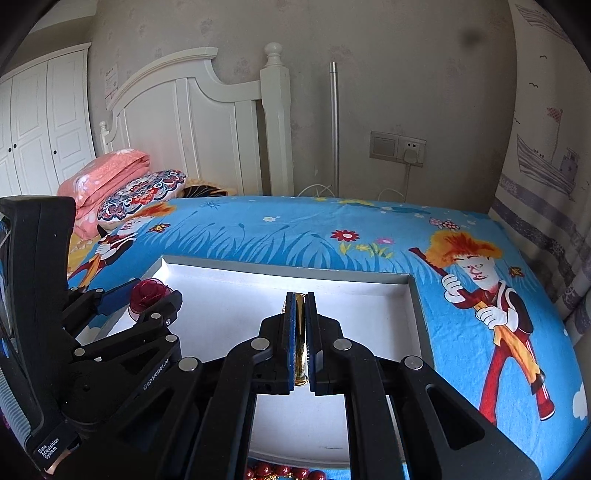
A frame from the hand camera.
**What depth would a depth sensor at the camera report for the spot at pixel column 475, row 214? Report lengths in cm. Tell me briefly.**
Roughly 38.7 cm from the viewpoint.

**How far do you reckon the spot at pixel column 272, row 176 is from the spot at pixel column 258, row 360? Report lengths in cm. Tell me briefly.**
It comes to 76.0 cm.

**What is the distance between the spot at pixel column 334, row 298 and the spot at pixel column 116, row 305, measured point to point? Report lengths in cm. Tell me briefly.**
Looks like 20.7 cm.

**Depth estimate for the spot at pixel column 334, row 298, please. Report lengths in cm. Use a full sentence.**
The spot at pixel column 334, row 298 sits about 22.6 cm away.

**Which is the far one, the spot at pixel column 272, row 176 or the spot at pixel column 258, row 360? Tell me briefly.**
The spot at pixel column 272, row 176, by depth.

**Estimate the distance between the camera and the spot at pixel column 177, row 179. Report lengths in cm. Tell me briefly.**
Maybe 71.8 cm.

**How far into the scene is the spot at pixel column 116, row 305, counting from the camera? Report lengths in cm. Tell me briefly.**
Somewhere near 14.1 cm.

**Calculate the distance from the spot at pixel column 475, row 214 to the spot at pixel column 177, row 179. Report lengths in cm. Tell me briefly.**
I'd say 90.5 cm.

